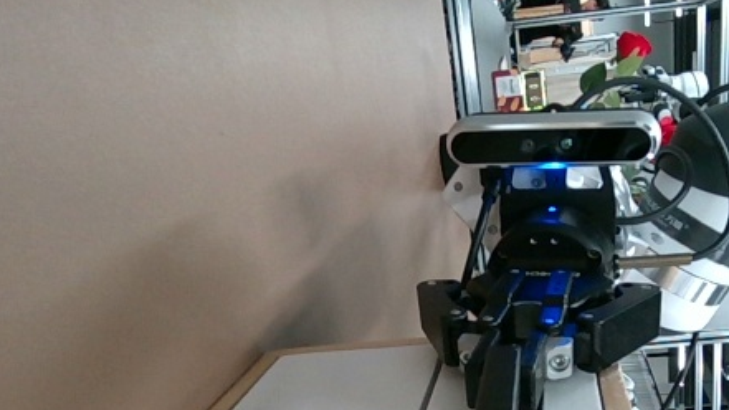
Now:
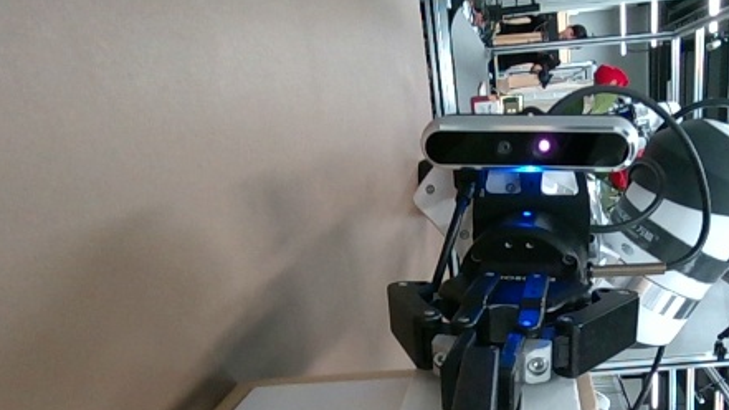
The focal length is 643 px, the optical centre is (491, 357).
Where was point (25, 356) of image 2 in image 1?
[57, 317]
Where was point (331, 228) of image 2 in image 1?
[353, 201]
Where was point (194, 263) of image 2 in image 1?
[218, 231]
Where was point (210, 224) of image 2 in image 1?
[233, 192]
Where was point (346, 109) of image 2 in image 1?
[366, 82]
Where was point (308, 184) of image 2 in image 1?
[329, 156]
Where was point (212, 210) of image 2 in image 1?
[235, 179]
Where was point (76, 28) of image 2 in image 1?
out of view
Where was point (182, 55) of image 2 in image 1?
[202, 22]
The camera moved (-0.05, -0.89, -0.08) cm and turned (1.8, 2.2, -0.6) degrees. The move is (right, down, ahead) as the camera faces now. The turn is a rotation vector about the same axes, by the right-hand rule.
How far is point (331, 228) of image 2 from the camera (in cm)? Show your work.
In image 1: (353, 201)
Lens distortion: small
With the camera's turn undone = (353, 201) rotated by (-1.8, -2.2, 0.6) degrees = (330, 219)
Parallax in y = 219 - 228 = -9 px, too small to triangulate
Depth ≈ 59.5 cm
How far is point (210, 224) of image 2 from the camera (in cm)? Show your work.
In image 1: (233, 192)
Lens distortion: small
With the camera's turn undone = (233, 192) rotated by (-1.8, -2.2, 0.6) degrees = (208, 208)
Parallax in y = 208 - 224 = -16 px
Pixels from centre = 208 - 357 = -149 px
Depth = (focal length · move down - pixels from centre · move ahead) / parallax = (643 · (-0.89) - (-149) · (-0.08)) / (-16) = (-572.27 - 11.92) / (-16) = -584.19 / (-16) = 36.5 cm
